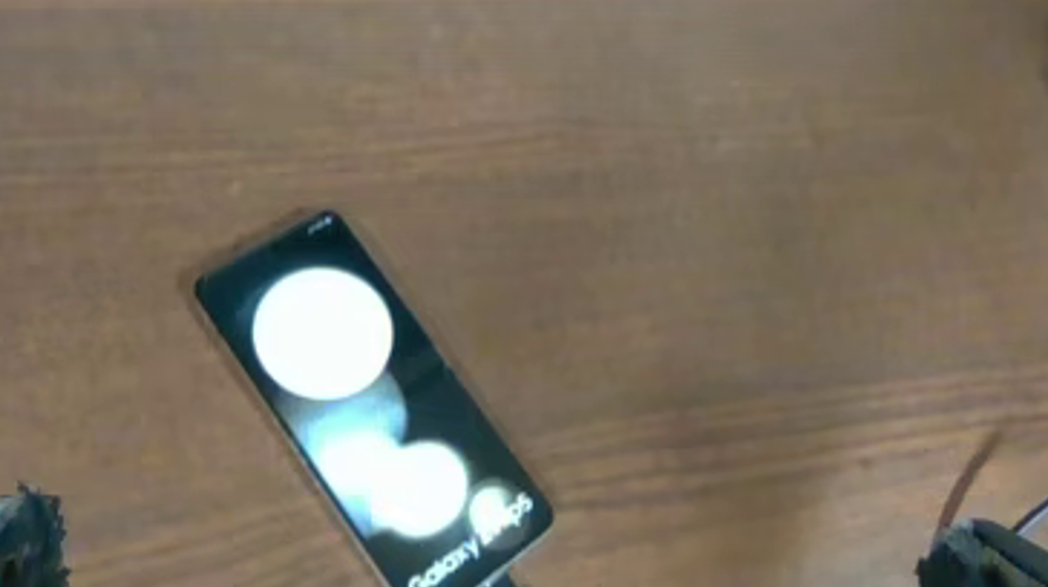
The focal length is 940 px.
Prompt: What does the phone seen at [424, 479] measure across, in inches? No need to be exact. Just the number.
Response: 3

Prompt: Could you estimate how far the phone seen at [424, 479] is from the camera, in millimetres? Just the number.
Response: 370

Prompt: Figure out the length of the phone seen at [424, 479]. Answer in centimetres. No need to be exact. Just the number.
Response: 16

